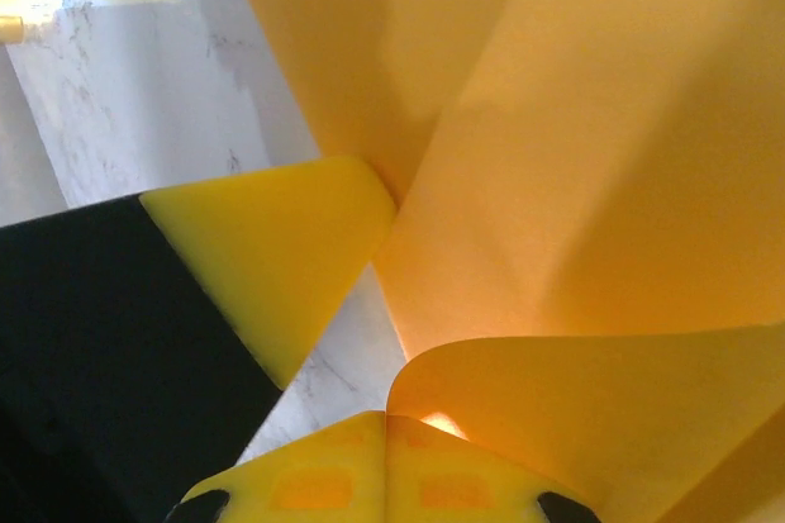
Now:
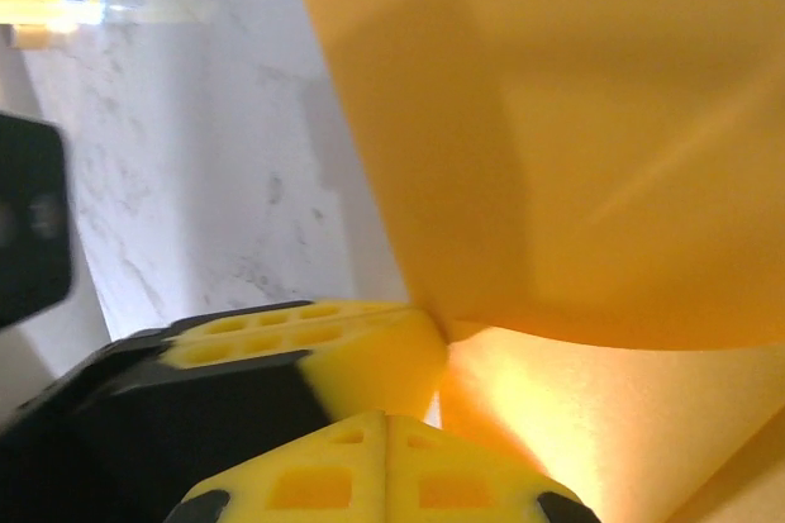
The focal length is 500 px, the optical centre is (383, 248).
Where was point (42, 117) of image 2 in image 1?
[31, 115]
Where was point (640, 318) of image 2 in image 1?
[618, 286]
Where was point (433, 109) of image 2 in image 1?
[378, 59]
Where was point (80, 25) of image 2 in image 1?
[47, 13]
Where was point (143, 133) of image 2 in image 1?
[115, 121]
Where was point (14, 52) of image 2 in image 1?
out of view
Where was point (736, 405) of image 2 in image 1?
[735, 385]
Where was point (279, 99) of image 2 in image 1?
[229, 68]
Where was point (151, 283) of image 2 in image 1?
hidden
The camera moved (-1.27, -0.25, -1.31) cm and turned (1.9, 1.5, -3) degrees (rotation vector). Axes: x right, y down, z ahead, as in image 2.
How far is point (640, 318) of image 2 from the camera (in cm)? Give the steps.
Same point in image 1: (618, 286)
Lens distortion: small
With the camera's turn undone = (618, 286) rotated by (-1.9, -1.5, 3) degrees = (600, 314)
Parallax in x = 600 - 640 = -40 px
Pixels from centre = 600 - 383 = 217 px
Depth = (focal length * move right - pixels from centre * move ahead) / parallax = (500 * (-1.27) - 217 * (-1.31)) / (-40) = (-635 - (-284.27)) / (-40) = -350.73 / (-40) = 8.8 cm
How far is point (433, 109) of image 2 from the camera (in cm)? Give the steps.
Same point in image 1: (378, 59)
Lens distortion: small
With the camera's turn undone = (378, 59) rotated by (-1.9, -1.5, 3) degrees = (374, 77)
Parallax in x = 374 - 433 = -59 px
Pixels from centre = 374 - 383 = -9 px
Depth = (focal length * move right - pixels from centre * move ahead) / parallax = (500 * (-1.27) - (-9) * (-1.31)) / (-59) = (-635 - 11.79) / (-59) = -646.79 / (-59) = 11.0 cm
